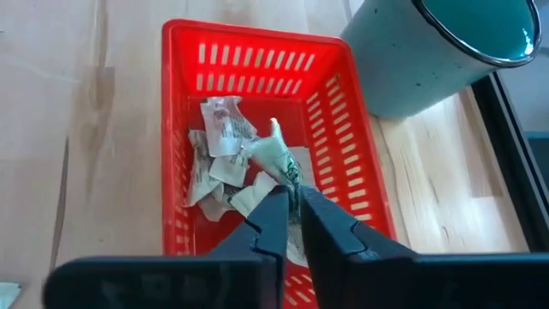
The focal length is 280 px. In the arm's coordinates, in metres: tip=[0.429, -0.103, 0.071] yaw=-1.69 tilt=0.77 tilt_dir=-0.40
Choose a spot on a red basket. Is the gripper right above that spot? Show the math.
Red basket: at (288, 69)
Going straight down, the gripper lands at: (256, 225)
Offset right in the image ≈ 0.012 m
Offset up in the image ≈ 0.099 m
Image right, in the arm's axes = (cos(yaw), sin(yaw)) = (cos(-1.69), sin(-1.69)) = (-0.119, -0.993)
Image up, in the arm's axes = (-sin(yaw), cos(yaw)) = (0.993, -0.119)
Move = offset right × image right + offset up × image up = 0.012 × (-0.119, -0.993) + 0.099 × (0.993, -0.119) = (0.097, -0.024) m
New position = tip + move = (0.429, -0.103) + (0.097, -0.024) = (0.526, -0.127) m
Distance to move = √(0.097² + (-0.024)²) = 0.100 m
Lined up (within 0.02 m)? 0.100 ≥ 0.02, so no
